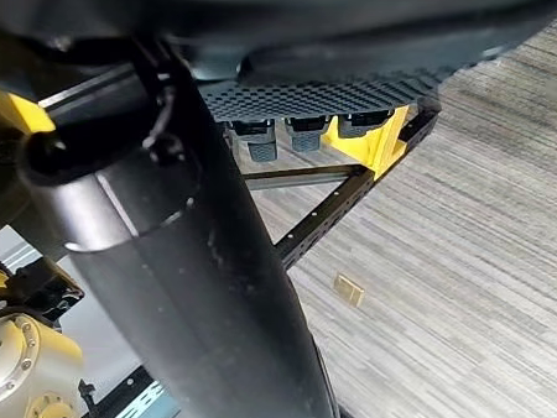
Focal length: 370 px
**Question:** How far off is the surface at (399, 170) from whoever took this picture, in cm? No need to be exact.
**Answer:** 88

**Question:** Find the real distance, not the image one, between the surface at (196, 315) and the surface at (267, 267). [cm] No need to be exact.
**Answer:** 2

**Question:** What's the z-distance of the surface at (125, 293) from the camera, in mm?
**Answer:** 69

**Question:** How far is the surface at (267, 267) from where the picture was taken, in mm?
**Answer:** 78

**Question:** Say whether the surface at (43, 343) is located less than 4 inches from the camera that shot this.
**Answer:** No.

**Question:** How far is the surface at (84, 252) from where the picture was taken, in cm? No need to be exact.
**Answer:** 7

